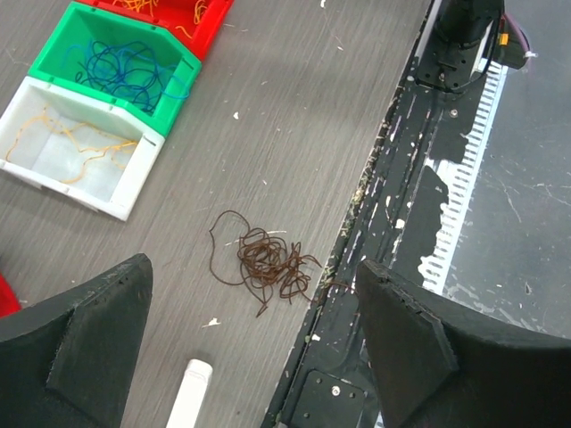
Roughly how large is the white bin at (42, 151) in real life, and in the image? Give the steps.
Physical size ≈ 18.6 cm
Edge pixels: (4, 112), (144, 179)
Size in pixels = √((144 - 4)² + (179 - 112)²) = 155 px
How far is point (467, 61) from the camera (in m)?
0.53
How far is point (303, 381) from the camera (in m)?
0.45
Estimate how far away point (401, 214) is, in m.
0.49
